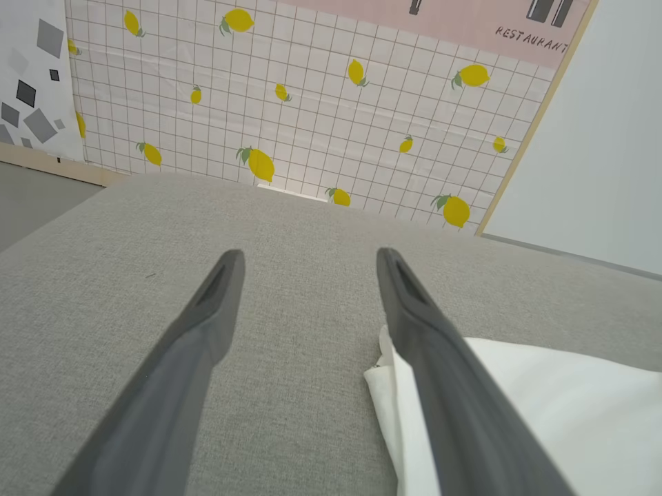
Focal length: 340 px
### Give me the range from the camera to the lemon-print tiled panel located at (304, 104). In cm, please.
around 89.1 centimeters

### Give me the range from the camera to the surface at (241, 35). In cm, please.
around 80.5 centimeters

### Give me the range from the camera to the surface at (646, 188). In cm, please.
around 112.2 centimeters

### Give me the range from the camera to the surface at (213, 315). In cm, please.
around 8.4 centimeters

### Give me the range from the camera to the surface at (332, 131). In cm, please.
around 92.4 centimeters

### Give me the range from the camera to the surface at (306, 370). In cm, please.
around 25.3 centimeters

